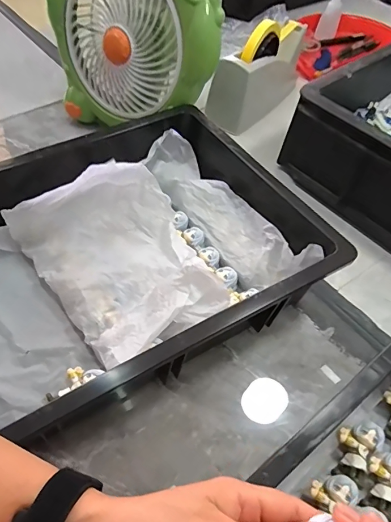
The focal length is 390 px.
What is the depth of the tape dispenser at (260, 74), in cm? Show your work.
Opposite edges: (209, 119), (306, 27)
Real span ≈ 22.3 cm
Span in pixels = √((306 − 209)² + (119 − 27)²) = 134 px
Depth = focal length × real span / span in pixels = 390 × 22.3 / 134 = 64.9 cm
